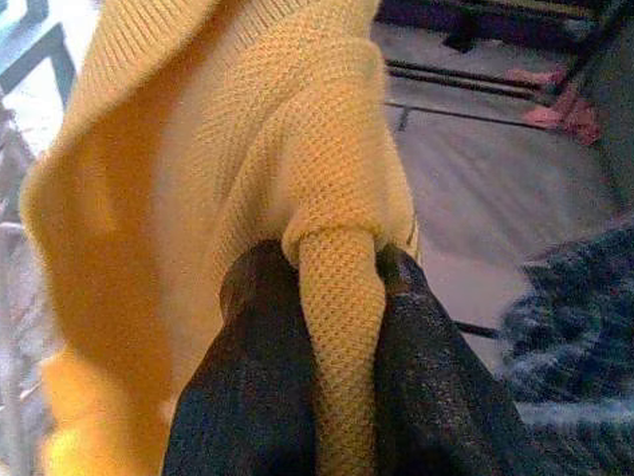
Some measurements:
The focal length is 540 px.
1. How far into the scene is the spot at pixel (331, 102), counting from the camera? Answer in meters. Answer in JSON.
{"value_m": 0.077}
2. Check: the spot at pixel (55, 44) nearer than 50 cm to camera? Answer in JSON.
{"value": false}
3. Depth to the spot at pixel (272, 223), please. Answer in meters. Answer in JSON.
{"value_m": 0.083}
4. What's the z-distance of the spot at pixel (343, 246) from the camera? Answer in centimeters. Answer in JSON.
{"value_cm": 7.0}
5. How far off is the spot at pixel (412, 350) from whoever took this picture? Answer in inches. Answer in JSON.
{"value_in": 2.4}
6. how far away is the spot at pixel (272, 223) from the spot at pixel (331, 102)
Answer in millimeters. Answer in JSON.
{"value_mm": 20}
